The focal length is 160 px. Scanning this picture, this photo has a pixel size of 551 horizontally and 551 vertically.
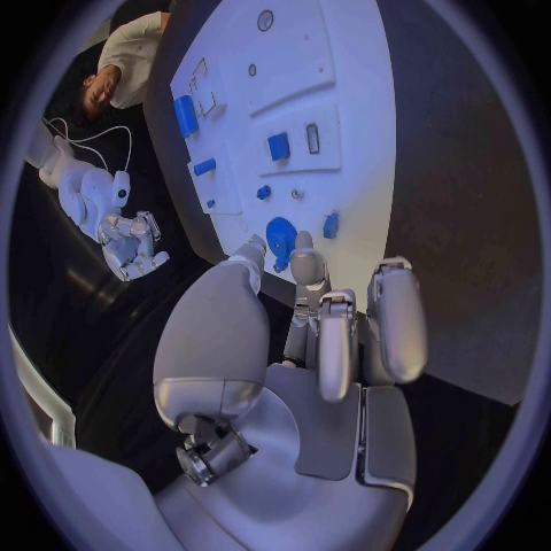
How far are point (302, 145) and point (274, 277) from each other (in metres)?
0.215

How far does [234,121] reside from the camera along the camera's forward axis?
17.9cm

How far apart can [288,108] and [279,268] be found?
0.615 ft

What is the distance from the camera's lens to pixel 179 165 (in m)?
0.350

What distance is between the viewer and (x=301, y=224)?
211 mm

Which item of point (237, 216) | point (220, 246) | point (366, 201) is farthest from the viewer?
point (220, 246)

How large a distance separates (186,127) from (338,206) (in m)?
0.280

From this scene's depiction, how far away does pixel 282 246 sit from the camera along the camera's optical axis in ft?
0.750

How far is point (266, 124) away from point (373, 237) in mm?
164

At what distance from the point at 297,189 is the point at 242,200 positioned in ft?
0.385

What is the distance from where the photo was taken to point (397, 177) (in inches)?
4.36

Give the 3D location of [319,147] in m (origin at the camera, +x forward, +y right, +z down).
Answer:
(0.136, 0.041, -0.105)

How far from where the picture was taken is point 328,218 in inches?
6.56

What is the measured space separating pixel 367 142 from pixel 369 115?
0.070ft

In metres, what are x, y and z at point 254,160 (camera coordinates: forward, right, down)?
(0.195, -0.035, -0.130)

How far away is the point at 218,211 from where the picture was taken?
30.6 centimetres

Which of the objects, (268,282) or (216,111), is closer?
(216,111)

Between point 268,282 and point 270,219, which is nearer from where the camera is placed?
point 270,219

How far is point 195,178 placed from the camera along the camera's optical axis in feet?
0.992

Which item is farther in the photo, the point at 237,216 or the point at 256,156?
the point at 237,216

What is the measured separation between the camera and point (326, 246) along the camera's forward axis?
203 millimetres

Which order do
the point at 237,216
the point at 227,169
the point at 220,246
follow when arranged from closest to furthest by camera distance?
the point at 227,169
the point at 237,216
the point at 220,246

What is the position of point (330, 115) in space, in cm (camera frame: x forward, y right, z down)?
(11.4, 4.8, -12.3)
